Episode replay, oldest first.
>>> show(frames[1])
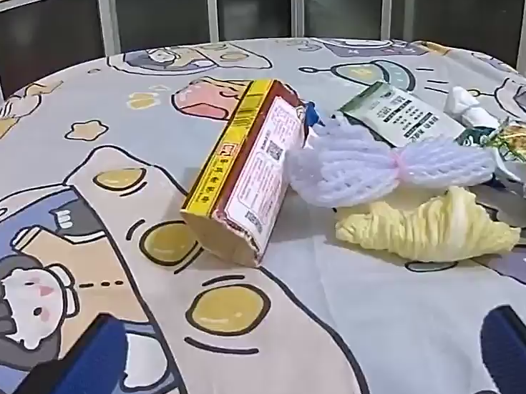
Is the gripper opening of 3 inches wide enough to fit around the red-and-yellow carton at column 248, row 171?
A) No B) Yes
B
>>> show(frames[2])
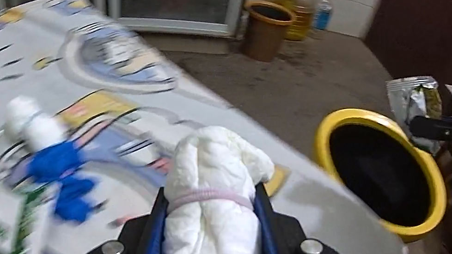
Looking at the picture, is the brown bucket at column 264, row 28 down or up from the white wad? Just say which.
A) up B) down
A
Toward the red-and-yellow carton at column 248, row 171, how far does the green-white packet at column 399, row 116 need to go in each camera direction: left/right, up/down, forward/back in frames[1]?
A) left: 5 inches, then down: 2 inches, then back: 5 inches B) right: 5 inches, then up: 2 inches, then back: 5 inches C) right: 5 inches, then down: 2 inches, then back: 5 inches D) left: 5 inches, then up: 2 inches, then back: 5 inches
A
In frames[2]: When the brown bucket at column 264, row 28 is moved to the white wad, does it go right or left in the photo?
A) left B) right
A
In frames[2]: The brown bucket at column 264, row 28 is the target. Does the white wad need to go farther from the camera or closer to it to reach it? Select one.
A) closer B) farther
B
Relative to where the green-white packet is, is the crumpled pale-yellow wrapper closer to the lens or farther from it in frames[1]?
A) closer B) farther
A
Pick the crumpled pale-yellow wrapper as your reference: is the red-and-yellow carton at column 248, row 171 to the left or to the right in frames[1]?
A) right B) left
B
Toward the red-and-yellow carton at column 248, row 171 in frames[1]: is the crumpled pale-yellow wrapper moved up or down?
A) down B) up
B
